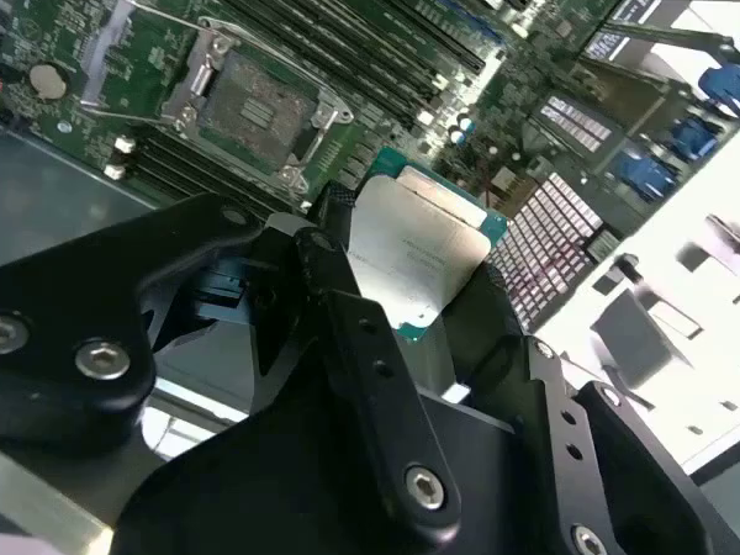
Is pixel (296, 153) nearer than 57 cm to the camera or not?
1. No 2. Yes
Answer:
2
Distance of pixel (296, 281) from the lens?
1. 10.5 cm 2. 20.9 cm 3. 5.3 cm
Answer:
1
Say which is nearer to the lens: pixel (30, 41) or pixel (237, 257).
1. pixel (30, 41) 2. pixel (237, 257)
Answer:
2
